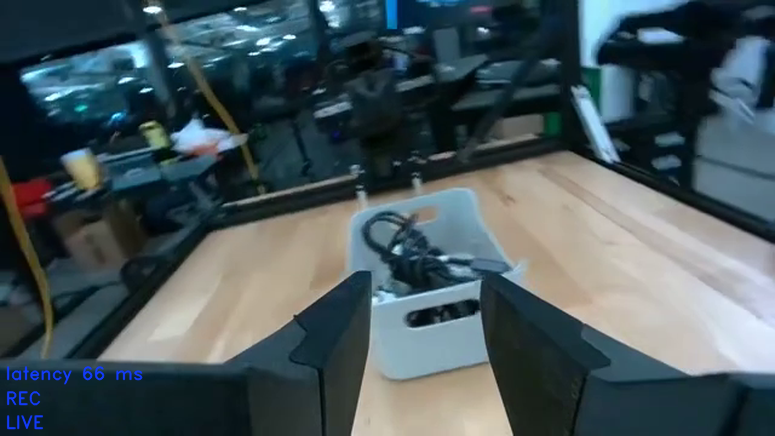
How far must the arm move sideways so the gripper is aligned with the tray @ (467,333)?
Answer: Should be 48 millimetres right.
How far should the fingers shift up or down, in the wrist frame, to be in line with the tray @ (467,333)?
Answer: Move 130 millimetres down.
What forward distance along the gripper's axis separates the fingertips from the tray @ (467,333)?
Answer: Close to 159 millimetres.
